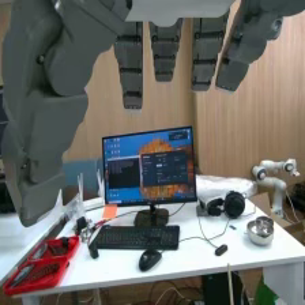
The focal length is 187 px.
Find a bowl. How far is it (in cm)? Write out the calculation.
Position in the image: (260, 233)
Edge pixels: (247, 231), (272, 231)
Span in the image = 272 - 247 = 25 px
Actual span: about 10.6 cm
Distance = focal length * actual span / span in the image = 187 * 10.6 / 25 = 79.3 cm
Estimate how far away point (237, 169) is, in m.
2.63
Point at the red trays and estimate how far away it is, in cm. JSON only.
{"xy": [55, 277], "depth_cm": 74.8}
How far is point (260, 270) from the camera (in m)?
1.80
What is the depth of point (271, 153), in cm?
266.6
